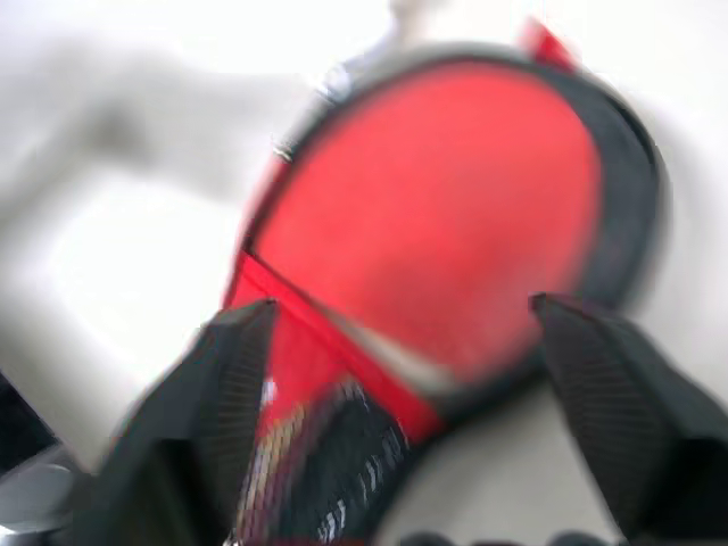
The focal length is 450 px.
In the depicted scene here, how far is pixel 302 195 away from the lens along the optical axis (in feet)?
0.699

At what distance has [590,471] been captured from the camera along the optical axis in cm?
8.0

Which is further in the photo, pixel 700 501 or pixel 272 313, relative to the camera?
pixel 272 313

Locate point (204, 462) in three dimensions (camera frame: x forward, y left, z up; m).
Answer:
(0.064, 0.022, -0.027)

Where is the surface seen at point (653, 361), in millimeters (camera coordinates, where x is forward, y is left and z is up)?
(70, -47, -14)

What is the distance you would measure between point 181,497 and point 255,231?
6.28 inches

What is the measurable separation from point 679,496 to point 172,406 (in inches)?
2.86

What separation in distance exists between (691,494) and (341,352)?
0.129 meters

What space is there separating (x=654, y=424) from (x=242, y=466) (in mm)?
65

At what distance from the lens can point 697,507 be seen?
0.061m

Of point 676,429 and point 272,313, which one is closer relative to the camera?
point 676,429

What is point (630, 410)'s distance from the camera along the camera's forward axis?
6.9cm

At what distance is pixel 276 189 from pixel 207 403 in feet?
0.539

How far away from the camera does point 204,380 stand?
0.067m

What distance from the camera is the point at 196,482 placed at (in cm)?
6.4

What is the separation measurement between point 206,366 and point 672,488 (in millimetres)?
71

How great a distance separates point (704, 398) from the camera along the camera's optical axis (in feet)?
0.212

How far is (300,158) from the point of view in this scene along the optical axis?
0.714ft

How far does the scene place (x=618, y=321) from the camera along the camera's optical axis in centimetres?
8.0

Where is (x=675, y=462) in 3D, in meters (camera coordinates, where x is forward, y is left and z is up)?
(0.062, -0.044, -0.026)
